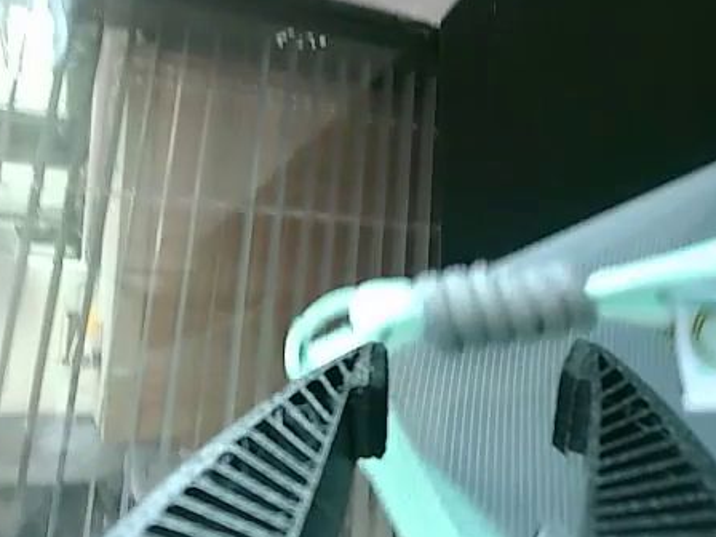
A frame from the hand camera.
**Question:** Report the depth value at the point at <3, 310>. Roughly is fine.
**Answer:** around 0.52 metres

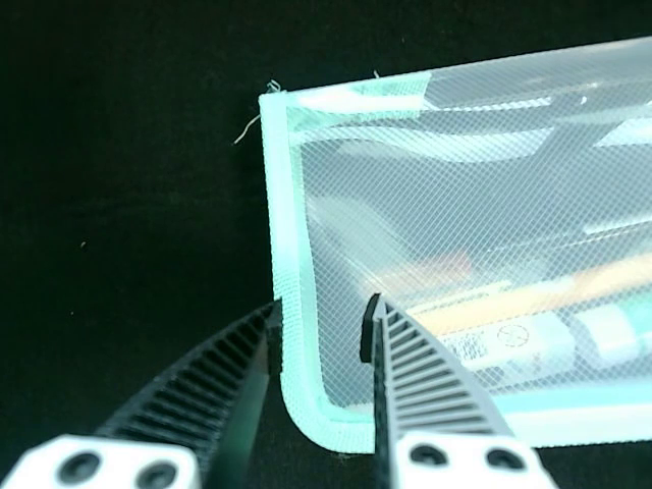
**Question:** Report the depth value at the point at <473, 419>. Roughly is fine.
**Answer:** around 0.08 metres

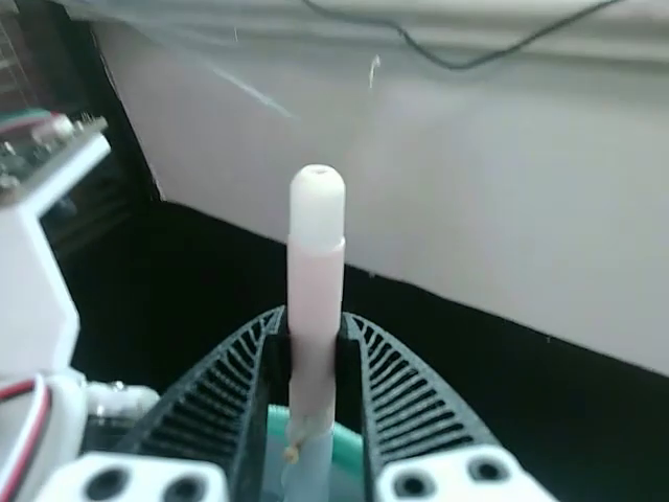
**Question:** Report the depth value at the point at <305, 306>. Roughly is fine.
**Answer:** around 0.12 metres

